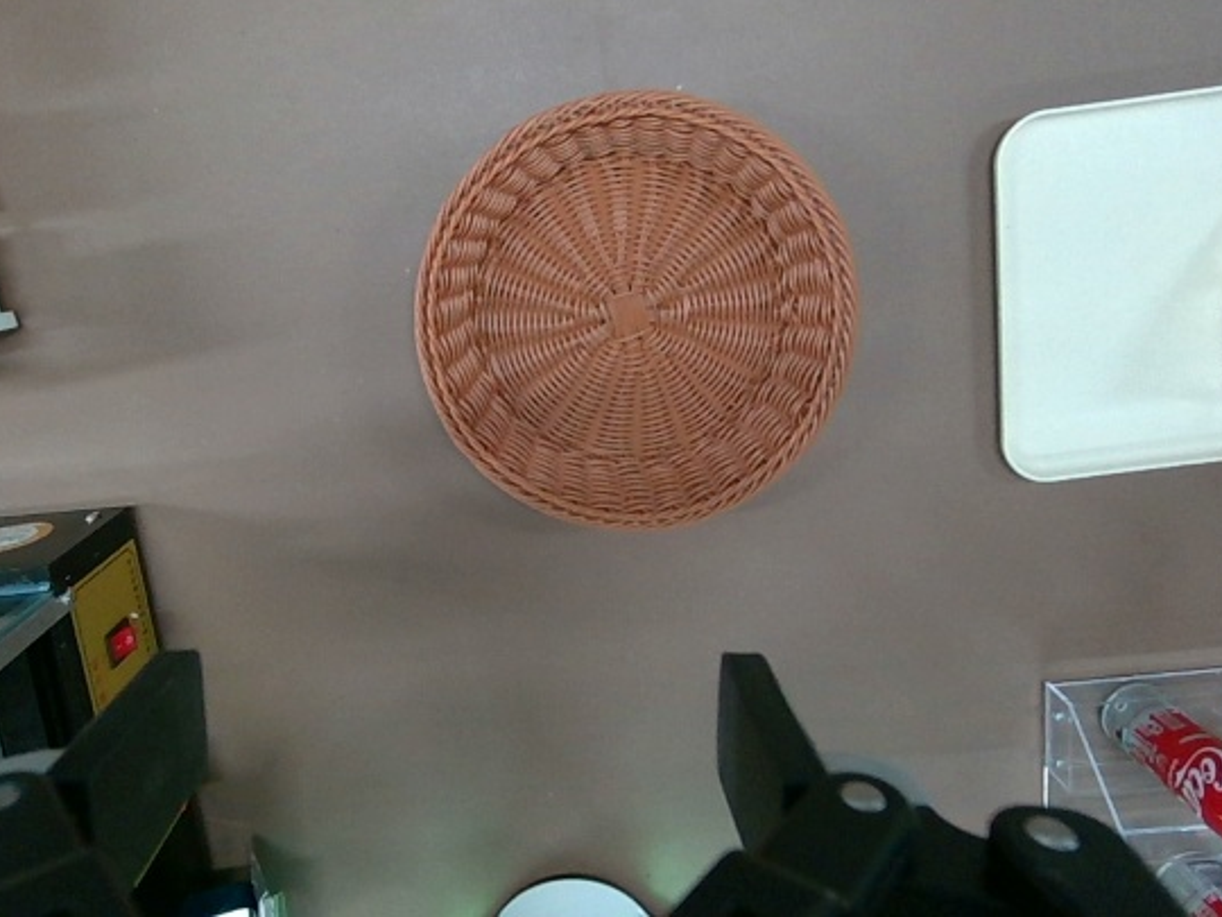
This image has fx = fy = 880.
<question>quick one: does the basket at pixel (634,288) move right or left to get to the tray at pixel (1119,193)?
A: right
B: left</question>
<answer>A</answer>
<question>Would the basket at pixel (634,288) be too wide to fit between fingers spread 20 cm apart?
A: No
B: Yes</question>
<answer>B</answer>
